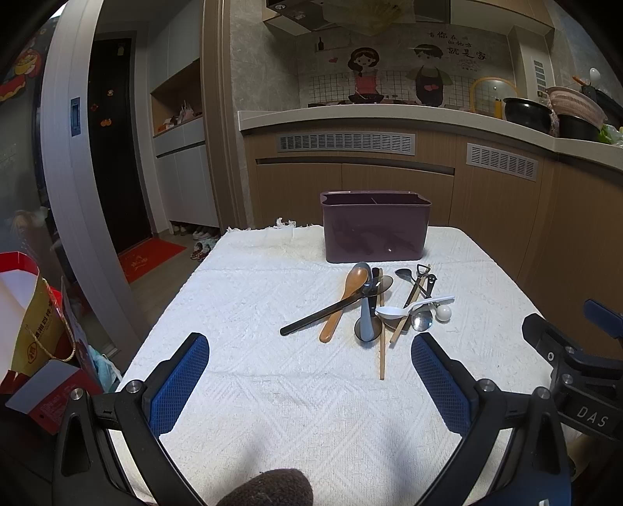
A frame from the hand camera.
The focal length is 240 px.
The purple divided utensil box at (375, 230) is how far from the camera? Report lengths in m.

0.379 m

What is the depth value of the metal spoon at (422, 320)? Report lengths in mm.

275 mm

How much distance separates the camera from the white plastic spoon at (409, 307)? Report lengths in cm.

28.3 cm

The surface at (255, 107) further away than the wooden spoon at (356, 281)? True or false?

true

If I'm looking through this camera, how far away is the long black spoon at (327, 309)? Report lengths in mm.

298 mm

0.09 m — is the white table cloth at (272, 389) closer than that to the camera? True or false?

false

